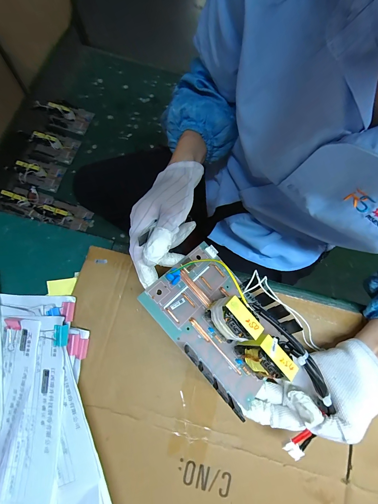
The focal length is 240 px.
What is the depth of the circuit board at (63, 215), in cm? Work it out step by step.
Endpoints: (32, 206), (93, 222)
Physical size ≈ 23.2 cm
Size in the image = √((93 - 32)² + (222 - 206)²) = 63 px
Depth = focal length × physical size / size in the image = 240 × 23.2 / 63 = 88.4 cm
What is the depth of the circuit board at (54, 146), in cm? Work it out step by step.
Endpoints: (28, 139), (76, 152)
Physical size ≈ 19.5 cm
Size in the image = √((76 - 28)² + (152 - 139)²) = 50 px
Depth = focal length × physical size / size in the image = 240 × 19.5 / 50 = 93.6 cm
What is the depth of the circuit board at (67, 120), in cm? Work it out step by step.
Endpoints: (33, 106), (91, 121)
Physical size ≈ 24.1 cm
Size in the image = √((91 - 33)² + (121 - 106)²) = 60 px
Depth = focal length × physical size / size in the image = 240 × 24.1 / 60 = 96.4 cm
